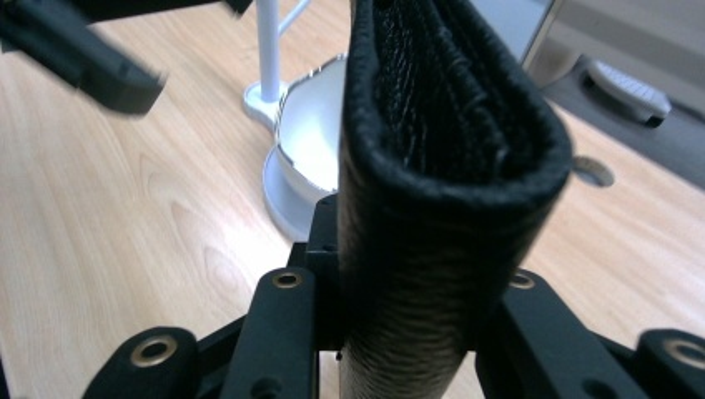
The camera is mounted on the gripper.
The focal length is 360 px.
The point at (371,241) — depth? Tell me briefly. -> Estimated at 50 millimetres.
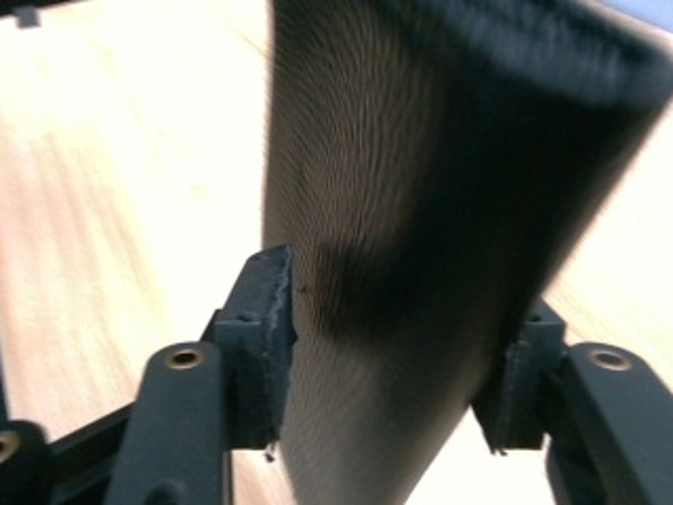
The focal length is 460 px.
The pouch located at (413,234) — depth? Tell me briefly. -> Estimated at 67 millimetres.
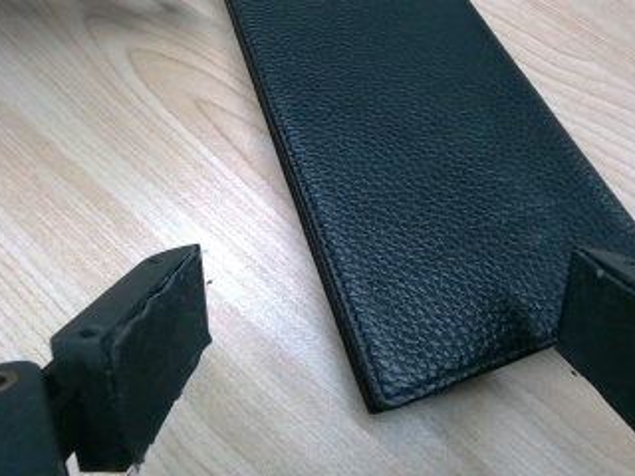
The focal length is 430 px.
The wallet located at (431,179) — depth? Tell me briefly. -> Estimated at 133 millimetres.
